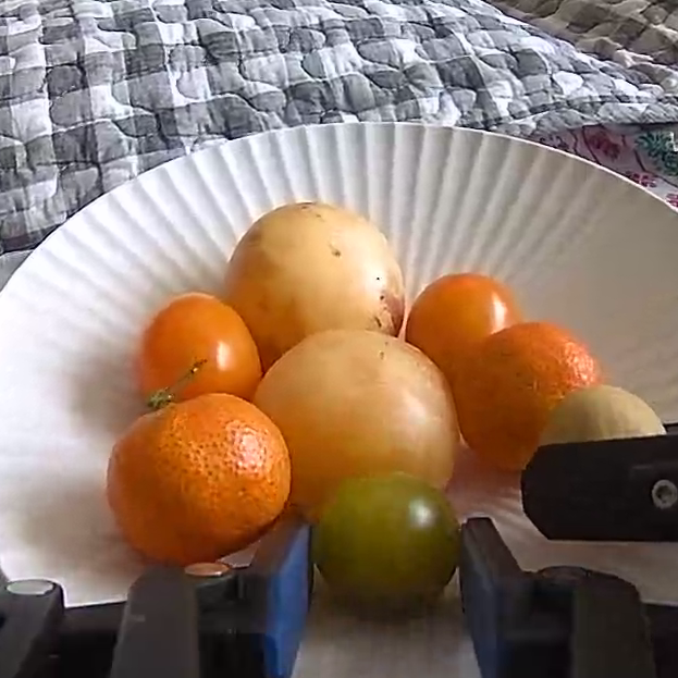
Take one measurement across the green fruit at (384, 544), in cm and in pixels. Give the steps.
Actual size ≈ 2.8 cm
Edge pixels: (381, 614), (389, 473)
Size in pixels = √((389 - 381)² + (614 - 473)²) = 141 px
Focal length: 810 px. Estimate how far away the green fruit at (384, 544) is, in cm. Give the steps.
Distance = focal length · actual size / size in pixels = 810 · 2.8 / 141 = 16.1 cm
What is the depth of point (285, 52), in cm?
30.3
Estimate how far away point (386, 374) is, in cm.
18.3
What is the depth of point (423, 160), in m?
0.269
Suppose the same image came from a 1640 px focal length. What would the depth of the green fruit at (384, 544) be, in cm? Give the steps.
Distance = focal length · actual size / size in pixels = 1640 · 2.8 / 141 = 32.6 cm
